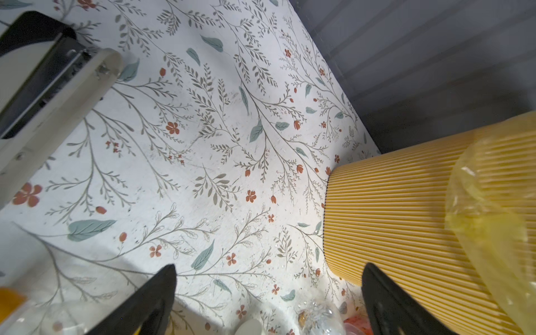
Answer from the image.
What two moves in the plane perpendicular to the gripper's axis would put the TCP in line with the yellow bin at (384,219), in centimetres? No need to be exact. 16 right, 8 down
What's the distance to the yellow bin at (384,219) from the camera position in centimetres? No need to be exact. 25
